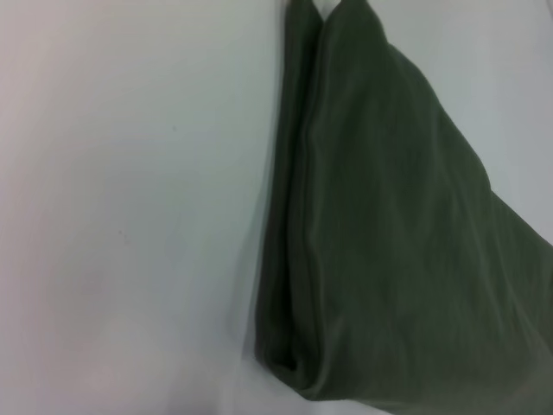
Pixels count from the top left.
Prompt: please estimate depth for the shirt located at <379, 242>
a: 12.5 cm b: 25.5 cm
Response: b

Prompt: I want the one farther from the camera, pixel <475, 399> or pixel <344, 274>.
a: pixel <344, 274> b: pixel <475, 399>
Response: b

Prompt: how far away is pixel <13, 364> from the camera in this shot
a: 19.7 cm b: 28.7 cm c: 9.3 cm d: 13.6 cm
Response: d

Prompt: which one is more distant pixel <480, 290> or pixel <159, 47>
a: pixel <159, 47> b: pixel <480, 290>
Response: b

